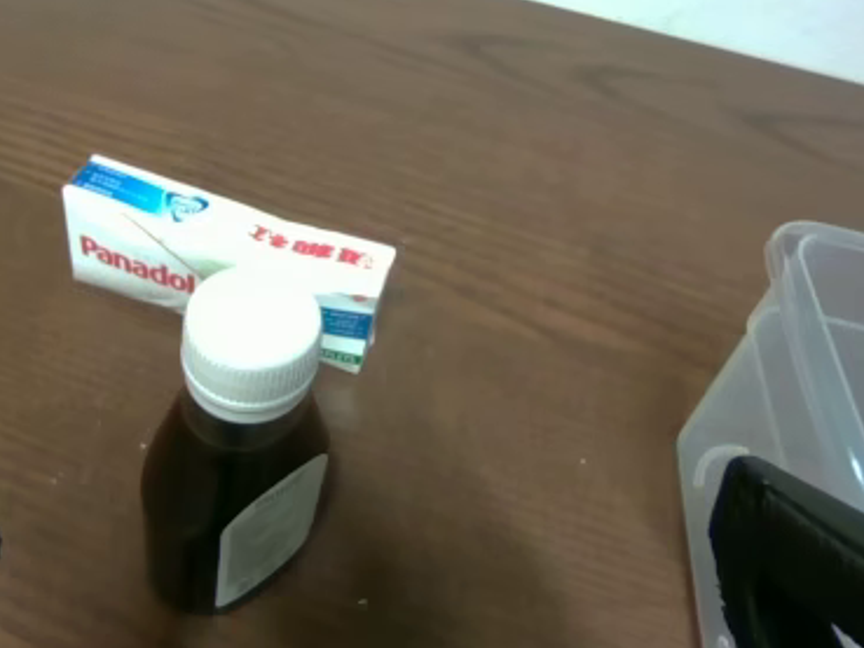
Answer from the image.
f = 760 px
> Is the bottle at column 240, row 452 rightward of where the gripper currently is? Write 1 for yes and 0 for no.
0
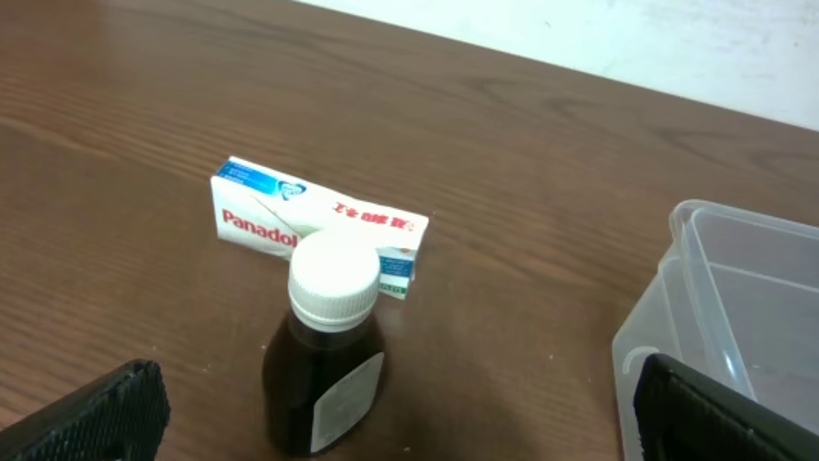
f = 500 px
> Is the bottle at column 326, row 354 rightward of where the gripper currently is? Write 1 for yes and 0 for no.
0
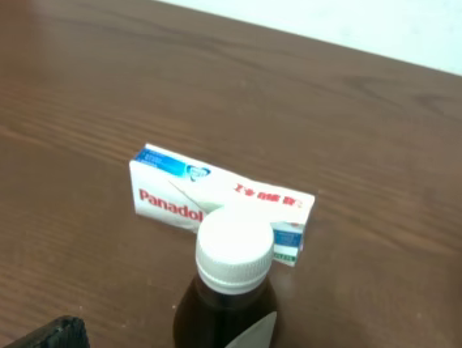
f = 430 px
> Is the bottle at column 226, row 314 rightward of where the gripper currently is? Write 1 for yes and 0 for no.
0
